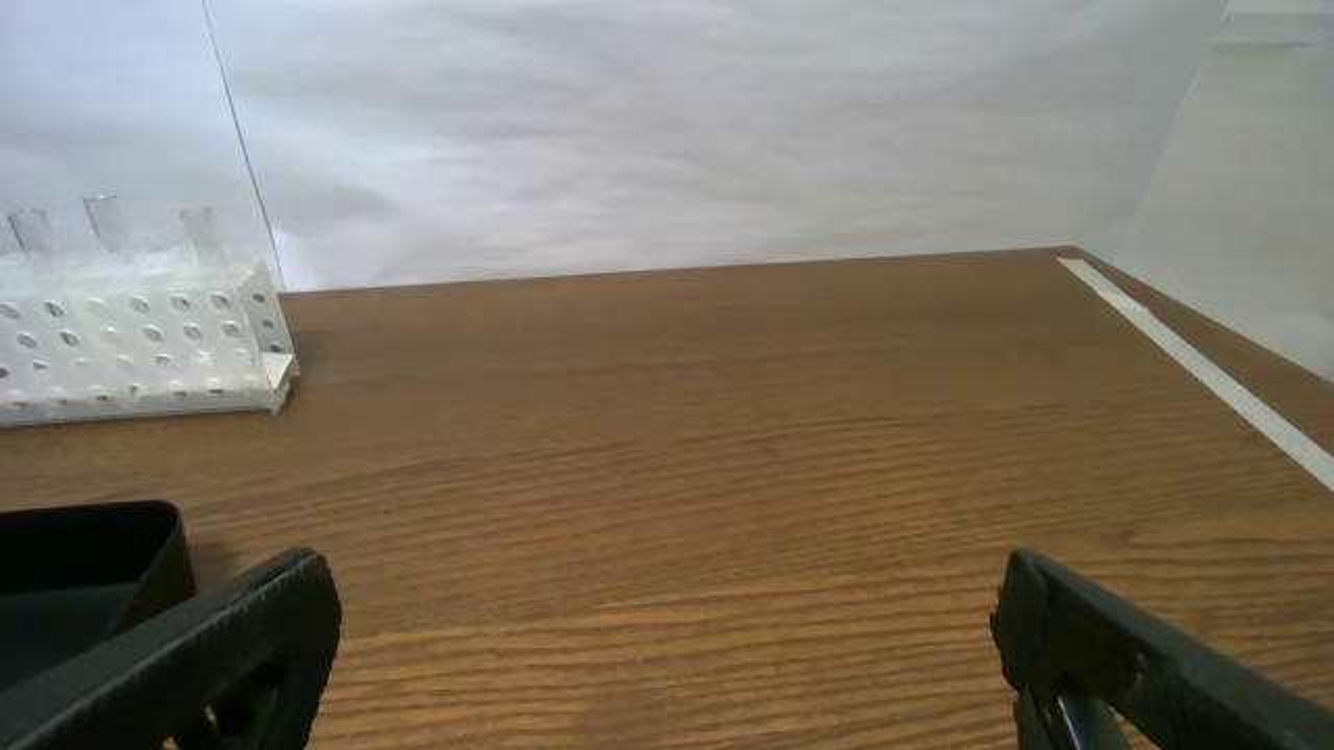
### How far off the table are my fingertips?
Approx. 174 mm.

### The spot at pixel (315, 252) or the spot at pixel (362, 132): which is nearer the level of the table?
The spot at pixel (315, 252).

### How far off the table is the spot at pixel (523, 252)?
Approx. 25 mm.

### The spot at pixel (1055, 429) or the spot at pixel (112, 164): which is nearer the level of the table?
The spot at pixel (1055, 429).

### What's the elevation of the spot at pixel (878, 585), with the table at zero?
Approx. 0 mm.

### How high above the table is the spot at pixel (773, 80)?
Approx. 165 mm.

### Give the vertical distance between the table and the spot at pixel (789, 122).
Approx. 131 mm.

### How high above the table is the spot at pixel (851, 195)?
Approx. 65 mm.

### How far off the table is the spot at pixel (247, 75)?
Approx. 175 mm.

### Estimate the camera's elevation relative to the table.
Approx. 250 mm.

